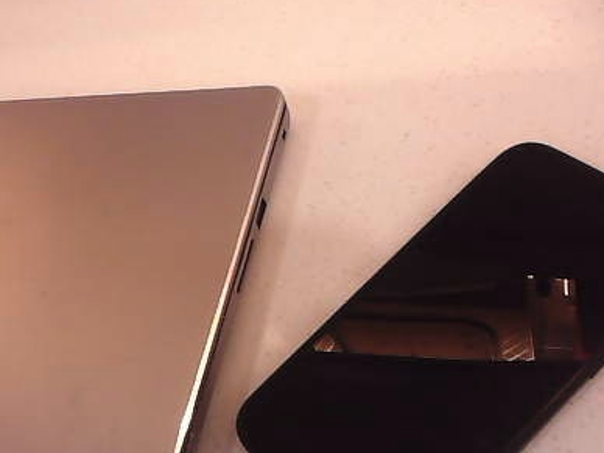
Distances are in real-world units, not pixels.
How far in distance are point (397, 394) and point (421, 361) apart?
1.4 centimetres

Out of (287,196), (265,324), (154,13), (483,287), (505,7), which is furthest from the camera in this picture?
(154,13)

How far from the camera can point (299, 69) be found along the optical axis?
365mm

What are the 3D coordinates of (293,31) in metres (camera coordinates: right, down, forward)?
(-0.005, -0.103, 0.383)

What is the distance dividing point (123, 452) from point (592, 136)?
0.219 m

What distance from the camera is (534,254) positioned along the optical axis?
0.257m

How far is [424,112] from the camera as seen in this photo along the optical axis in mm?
325

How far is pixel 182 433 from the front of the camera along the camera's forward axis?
241mm

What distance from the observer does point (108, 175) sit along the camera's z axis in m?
0.328

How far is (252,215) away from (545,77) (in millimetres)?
142

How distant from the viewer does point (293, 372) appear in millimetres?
257

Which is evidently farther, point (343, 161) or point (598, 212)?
point (343, 161)

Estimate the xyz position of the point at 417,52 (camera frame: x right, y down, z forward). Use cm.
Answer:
(5.5, -8.3, 34.9)

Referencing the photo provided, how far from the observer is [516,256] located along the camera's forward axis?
0.259 m

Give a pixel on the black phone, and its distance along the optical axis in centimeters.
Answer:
[475, 349], 24.2 centimeters

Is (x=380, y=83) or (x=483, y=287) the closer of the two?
(x=483, y=287)

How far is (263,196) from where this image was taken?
307mm

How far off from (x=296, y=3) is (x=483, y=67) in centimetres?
11.8
